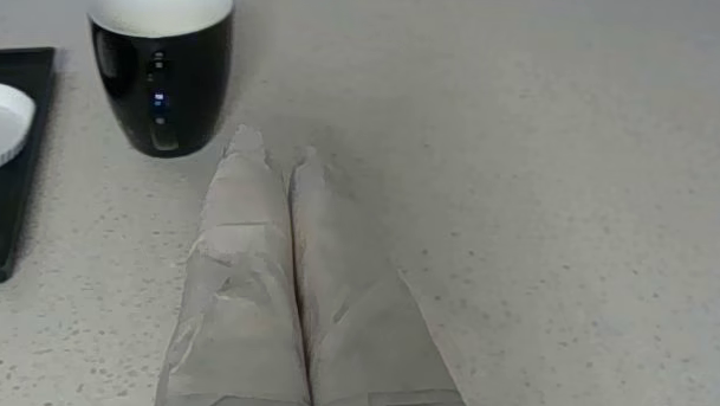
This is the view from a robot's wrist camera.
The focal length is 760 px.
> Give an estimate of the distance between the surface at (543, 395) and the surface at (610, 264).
10.8 cm
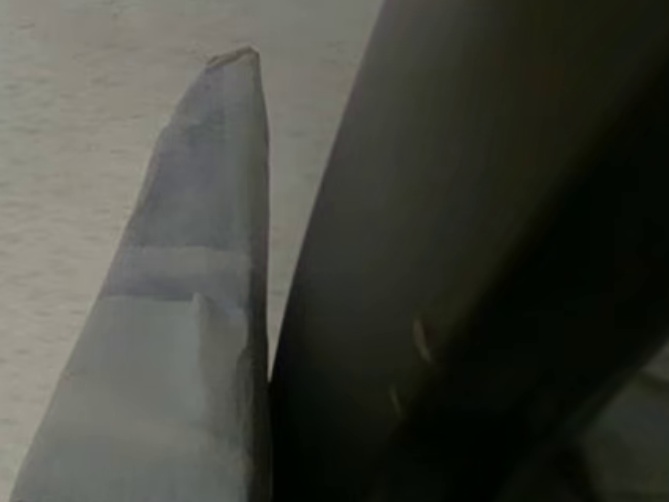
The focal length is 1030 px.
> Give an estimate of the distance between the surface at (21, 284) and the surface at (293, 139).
10.7 cm
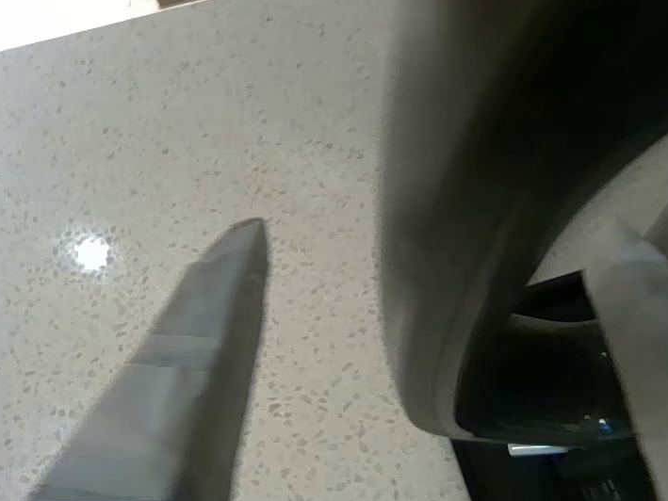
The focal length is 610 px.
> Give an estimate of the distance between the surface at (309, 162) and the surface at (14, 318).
15.9 cm
